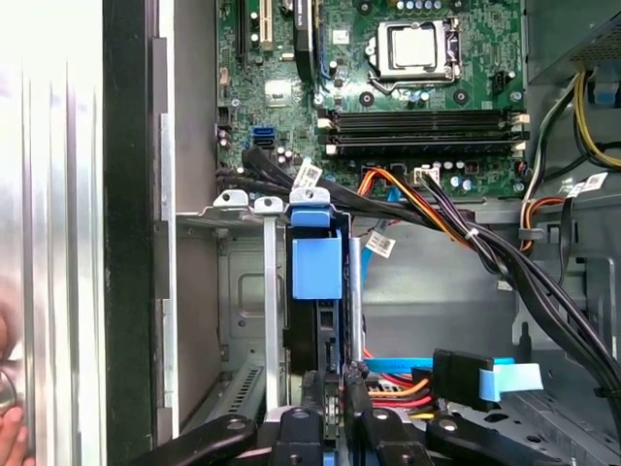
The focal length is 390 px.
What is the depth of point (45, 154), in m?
0.330
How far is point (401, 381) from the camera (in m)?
0.204
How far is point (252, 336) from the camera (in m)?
0.317
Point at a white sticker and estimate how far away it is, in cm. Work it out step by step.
Pixel: (378, 243)
Endpoints: (369, 239), (391, 249)
Size in pixels = √((391 − 369)² + (249 − 239)²) = 24 px
Actual size ≈ 1.7 cm
Distance = focal length × actual size / size in pixels = 390 × 1.7 / 24 = 27.6 cm
